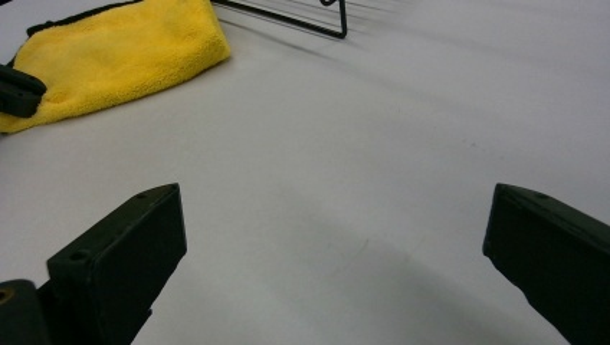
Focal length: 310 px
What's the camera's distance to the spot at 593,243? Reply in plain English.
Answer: Approximately 6.2 cm.
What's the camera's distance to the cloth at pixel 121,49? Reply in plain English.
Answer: Approximately 26.5 cm.
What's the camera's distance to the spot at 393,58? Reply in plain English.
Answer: Approximately 22.3 cm.
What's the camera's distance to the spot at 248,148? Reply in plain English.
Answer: Approximately 19.3 cm.
